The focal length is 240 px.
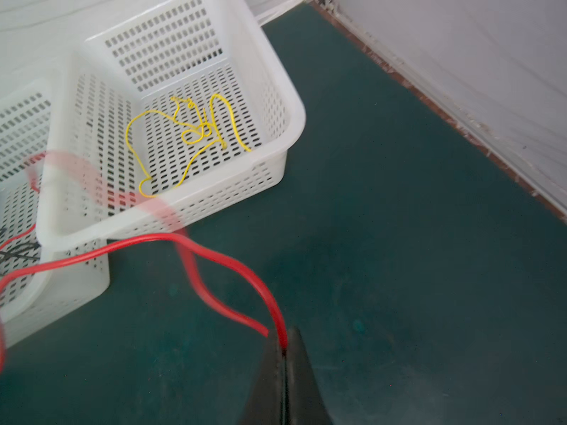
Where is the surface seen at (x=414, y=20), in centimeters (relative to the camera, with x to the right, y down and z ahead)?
(19.0, -26.1, 33.8)

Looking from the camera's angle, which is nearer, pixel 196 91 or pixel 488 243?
pixel 488 243

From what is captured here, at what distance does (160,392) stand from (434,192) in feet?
1.134

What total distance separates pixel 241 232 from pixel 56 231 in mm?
171

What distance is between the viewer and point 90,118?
1.036 feet

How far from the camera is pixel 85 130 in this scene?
298 mm

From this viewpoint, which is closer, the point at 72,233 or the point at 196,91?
the point at 72,233

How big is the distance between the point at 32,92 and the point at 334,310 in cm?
51.2

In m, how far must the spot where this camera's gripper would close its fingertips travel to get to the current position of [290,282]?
0.164

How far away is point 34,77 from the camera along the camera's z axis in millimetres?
347

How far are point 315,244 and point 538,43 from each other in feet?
0.938

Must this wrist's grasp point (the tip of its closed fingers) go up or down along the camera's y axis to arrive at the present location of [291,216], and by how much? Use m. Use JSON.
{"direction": "up", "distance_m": 0.043}

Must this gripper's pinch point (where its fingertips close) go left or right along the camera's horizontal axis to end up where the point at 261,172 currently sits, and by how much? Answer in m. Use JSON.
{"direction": "left", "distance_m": 0.022}

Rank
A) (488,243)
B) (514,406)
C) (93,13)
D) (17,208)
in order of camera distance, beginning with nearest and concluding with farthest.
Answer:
(514,406) → (488,243) → (93,13) → (17,208)

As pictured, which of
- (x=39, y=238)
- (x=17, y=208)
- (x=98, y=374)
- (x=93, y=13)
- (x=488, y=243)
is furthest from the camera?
(x=17, y=208)

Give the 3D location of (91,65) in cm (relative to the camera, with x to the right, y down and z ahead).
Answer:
(-29.7, -21.3, 36.4)

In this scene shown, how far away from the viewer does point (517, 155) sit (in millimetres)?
293

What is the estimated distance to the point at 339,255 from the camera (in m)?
0.257

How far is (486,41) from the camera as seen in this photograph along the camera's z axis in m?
0.266

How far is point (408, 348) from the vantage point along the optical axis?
213 mm

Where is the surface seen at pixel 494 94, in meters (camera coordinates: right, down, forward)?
(0.258, -0.135, 0.286)

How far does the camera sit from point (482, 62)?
281mm

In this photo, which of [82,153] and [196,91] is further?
[196,91]

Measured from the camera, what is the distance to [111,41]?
1.201 feet

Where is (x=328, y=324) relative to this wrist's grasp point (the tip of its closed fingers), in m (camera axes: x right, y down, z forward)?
(0.044, 0.054, 0.139)

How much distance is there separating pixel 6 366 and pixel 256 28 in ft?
1.582

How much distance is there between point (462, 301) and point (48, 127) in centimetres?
60.8
